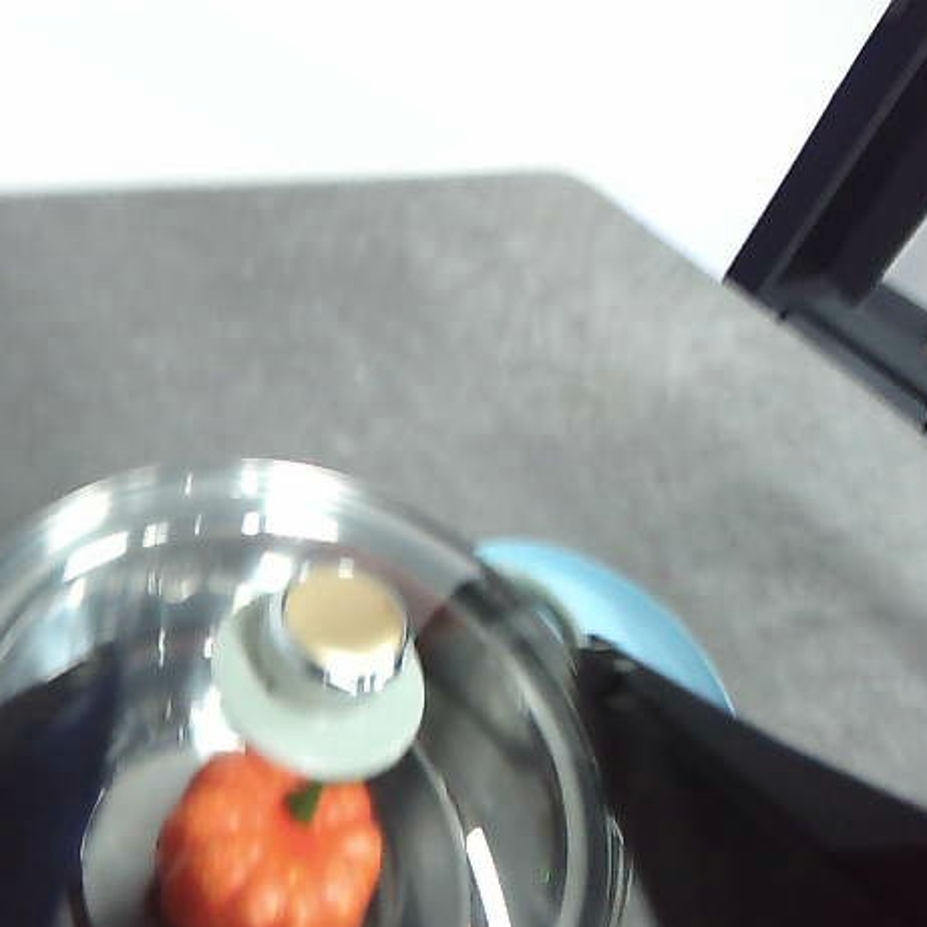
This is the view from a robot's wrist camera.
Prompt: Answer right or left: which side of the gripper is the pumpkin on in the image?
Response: left

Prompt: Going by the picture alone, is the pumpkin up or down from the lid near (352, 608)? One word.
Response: down

